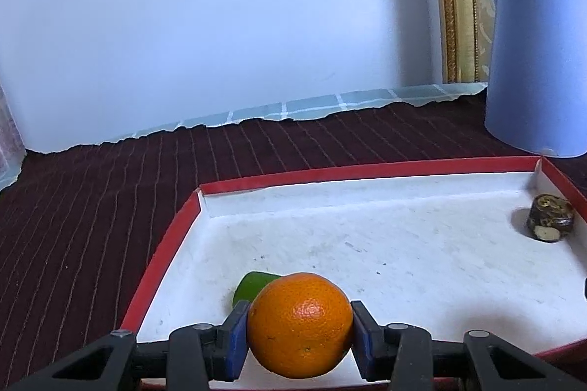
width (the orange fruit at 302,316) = 0.037 m
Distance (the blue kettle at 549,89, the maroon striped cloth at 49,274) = 0.558 m
